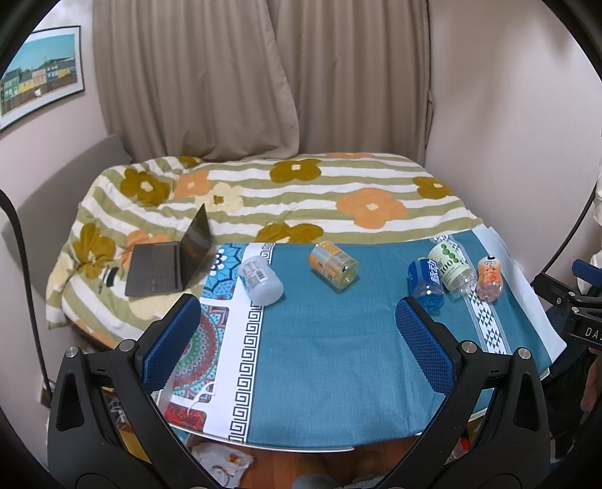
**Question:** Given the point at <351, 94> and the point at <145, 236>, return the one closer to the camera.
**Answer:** The point at <145, 236> is nearer.

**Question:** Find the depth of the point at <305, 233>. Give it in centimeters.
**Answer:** 83.1 cm.

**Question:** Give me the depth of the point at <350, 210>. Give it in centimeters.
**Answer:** I'd estimate 91.5 cm.

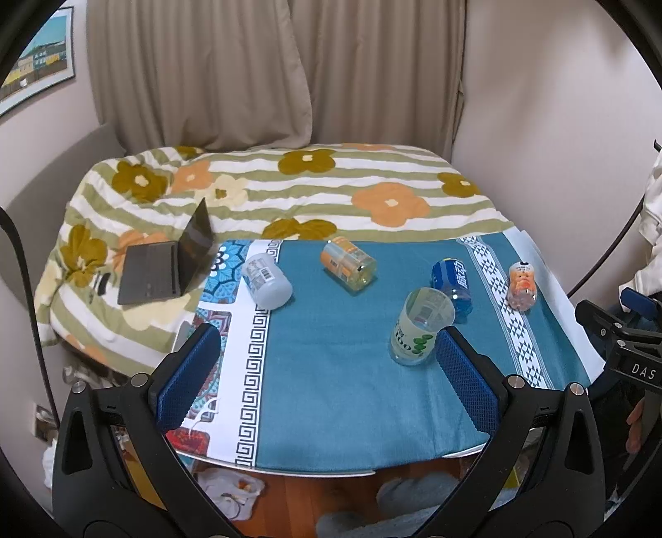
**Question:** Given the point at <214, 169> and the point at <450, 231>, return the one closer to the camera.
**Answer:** The point at <450, 231> is nearer.

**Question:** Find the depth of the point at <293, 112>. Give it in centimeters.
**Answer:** 116.0 cm.

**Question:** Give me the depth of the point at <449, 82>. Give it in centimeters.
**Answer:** I'd estimate 113.7 cm.

